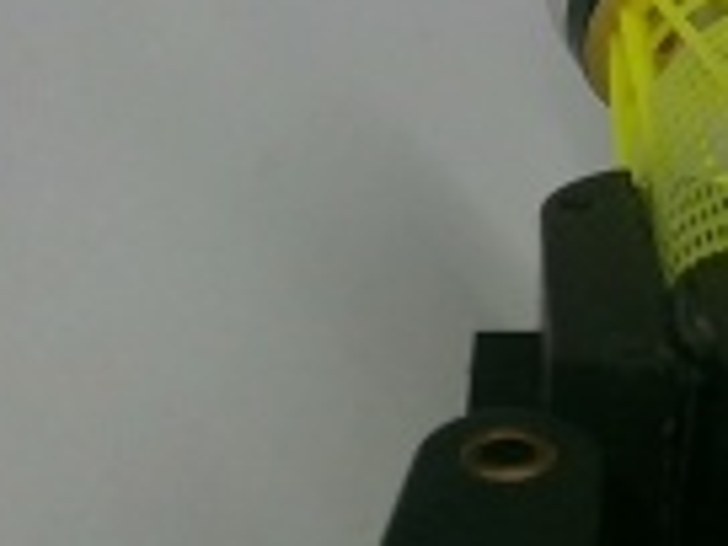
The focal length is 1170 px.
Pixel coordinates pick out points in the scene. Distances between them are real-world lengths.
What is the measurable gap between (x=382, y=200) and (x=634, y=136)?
0.300 ft

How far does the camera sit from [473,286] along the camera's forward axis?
18.7 cm

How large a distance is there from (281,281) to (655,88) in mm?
98

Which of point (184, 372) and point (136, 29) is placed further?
point (136, 29)

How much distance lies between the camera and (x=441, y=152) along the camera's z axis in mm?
199

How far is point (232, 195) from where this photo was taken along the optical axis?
19.6 cm

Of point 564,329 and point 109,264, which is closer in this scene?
point 564,329

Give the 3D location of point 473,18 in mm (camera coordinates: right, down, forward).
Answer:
(21, -47, 214)

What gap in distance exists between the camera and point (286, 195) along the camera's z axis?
0.642 feet

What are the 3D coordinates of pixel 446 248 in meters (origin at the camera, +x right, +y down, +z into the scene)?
(0.014, -0.004, 0.191)

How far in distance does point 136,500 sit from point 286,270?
4.1 centimetres

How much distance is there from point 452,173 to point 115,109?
0.058 metres

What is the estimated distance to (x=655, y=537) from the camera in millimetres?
78

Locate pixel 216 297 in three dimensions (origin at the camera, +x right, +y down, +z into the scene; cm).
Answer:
(-2.2, 0.3, 18.7)

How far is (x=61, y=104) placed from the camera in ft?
0.670

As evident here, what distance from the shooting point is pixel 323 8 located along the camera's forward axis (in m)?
0.215

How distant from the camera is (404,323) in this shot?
7.25 inches

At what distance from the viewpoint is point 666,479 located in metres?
0.077

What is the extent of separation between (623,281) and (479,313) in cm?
10.0

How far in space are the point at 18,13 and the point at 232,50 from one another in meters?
0.038

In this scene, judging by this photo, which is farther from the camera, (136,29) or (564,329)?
(136,29)

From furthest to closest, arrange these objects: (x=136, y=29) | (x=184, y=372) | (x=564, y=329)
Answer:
(x=136, y=29), (x=184, y=372), (x=564, y=329)

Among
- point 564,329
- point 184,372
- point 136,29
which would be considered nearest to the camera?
point 564,329
